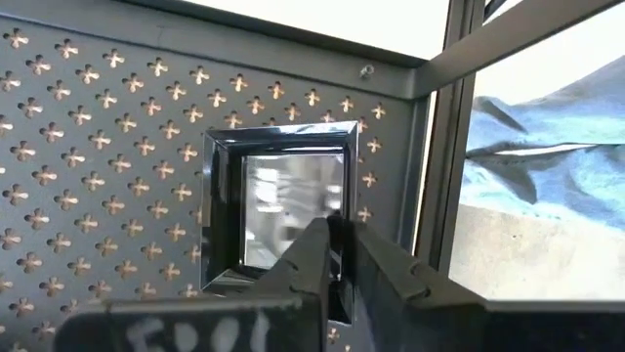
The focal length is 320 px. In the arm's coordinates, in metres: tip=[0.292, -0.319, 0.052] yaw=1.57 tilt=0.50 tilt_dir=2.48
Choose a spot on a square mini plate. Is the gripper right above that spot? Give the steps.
Square mini plate: at (280, 206)
Going straight down, the gripper lands at: (314, 224)
Offset right in the picture: about -0.019 m
Offset up in the picture: about 0.009 m
Picture right, in the arm's axes = (cos(yaw), sin(yaw)) = (cos(1.57), sin(1.57)) = (0.001, 1.000)
Picture up, in the arm's axes = (-sin(yaw), cos(yaw)) = (-1.000, 0.001)
Move = offset right * picture right + offset up * picture up = -0.019 * (0.001, 1.000) + 0.009 * (-1.000, 0.001) = (-0.009, -0.019) m
New position = tip + move = (0.292, -0.319) + (-0.009, -0.019) = (0.283, -0.338) m
Length of the move = sqrt((-0.009)^2 + (-0.019)^2) = 0.021 m
Lined up (within 0.02 m)? 0.021 >= 0.02, so no
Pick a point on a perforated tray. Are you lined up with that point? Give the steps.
Perforated tray: at (89, 128)
Going straight down, the gripper lands at: (314, 224)
Offset right in the picture: about -0.089 m
Offset up in the picture: about 0.039 m
Picture right, in the arm's axes = (cos(yaw), sin(yaw)) = (cos(1.57), sin(1.57)) = (0.001, 1.000)
Picture up, in the arm's axes = (-sin(yaw), cos(yaw)) = (-1.000, 0.001)
Move = offset right * picture right + offset up * picture up = -0.089 * (0.001, 1.000) + 0.039 * (-1.000, 0.001) = (-0.039, -0.089) m
New position = tip + move = (0.292, -0.319) + (-0.039, -0.089) = (0.253, -0.408) m
Length of the move = sqrt((-0.039)^2 + (-0.089)^2) = 0.097 m
Lined up (within 0.02 m)? 0.097 >= 0.02, so no
